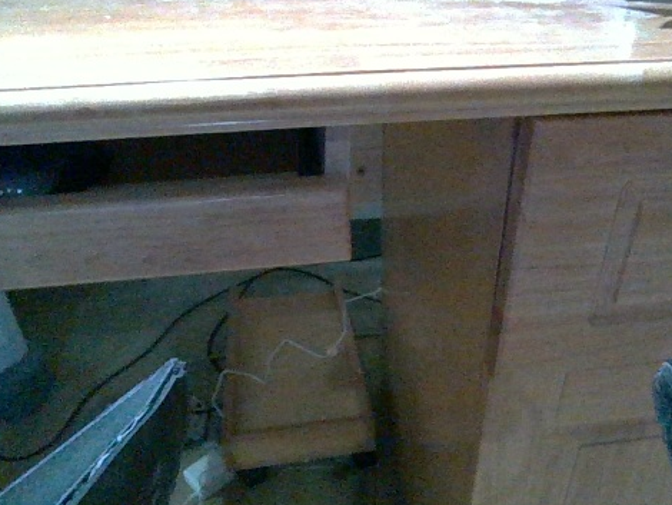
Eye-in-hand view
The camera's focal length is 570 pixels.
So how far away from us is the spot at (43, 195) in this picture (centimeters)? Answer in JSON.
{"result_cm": 31.0}
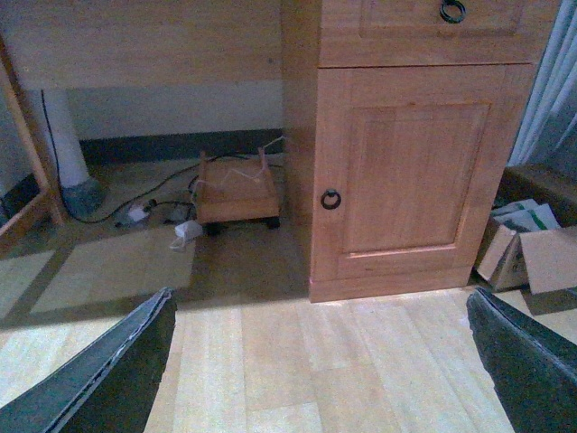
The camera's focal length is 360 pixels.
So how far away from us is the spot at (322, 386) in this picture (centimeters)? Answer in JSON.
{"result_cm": 67.8}
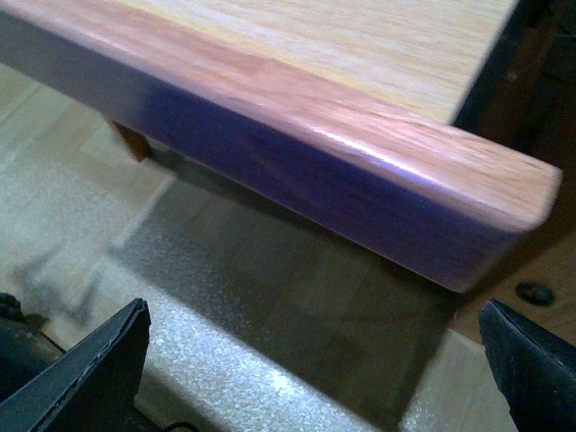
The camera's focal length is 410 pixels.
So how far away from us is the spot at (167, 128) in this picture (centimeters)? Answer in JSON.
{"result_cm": 14.3}
